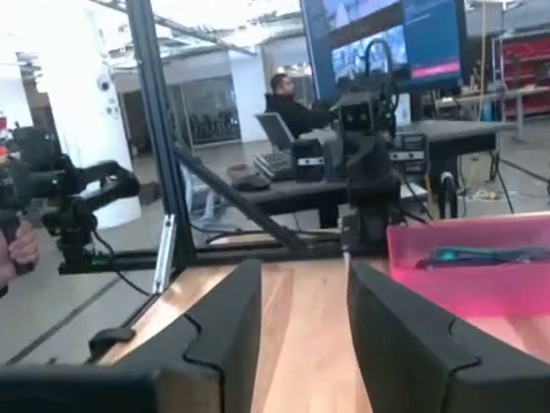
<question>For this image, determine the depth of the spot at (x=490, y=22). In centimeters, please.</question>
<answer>I'd estimate 462.6 cm.</answer>
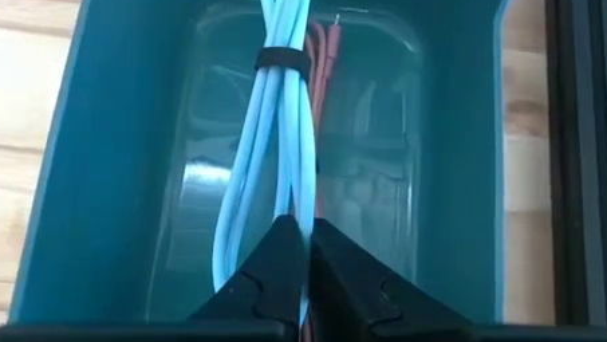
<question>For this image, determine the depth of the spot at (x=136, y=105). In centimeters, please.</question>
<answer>I'd estimate 16.7 cm.</answer>
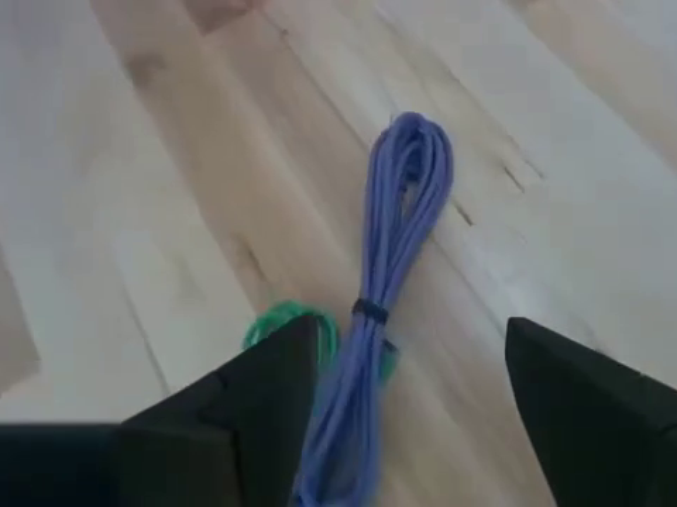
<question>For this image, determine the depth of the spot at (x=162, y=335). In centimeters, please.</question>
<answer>I'd estimate 18.9 cm.</answer>
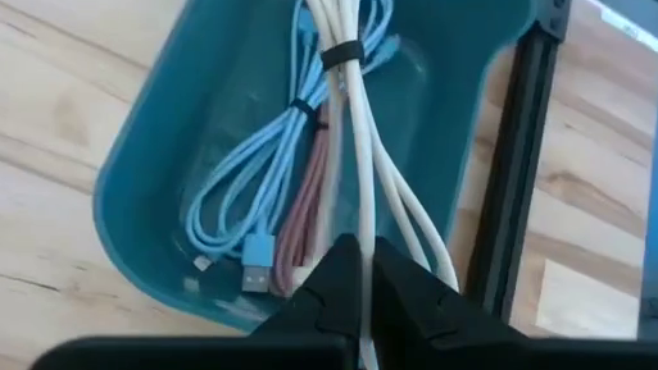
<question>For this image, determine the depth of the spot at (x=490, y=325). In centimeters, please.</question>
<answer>I'd estimate 6.3 cm.</answer>
